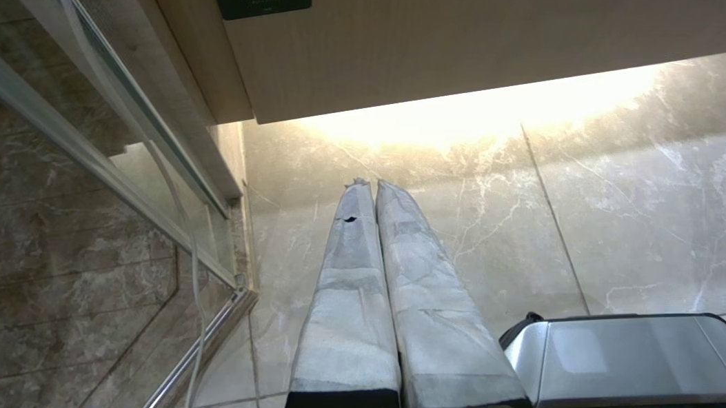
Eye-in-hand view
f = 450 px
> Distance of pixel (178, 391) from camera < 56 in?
Yes
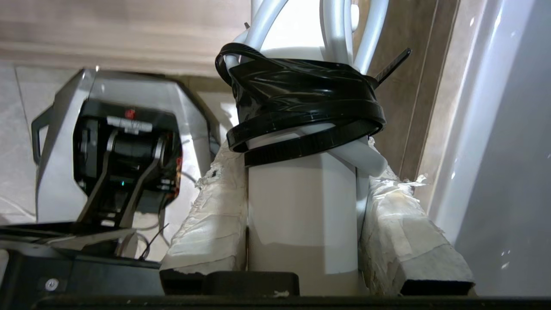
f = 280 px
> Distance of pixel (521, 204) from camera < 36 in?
Yes
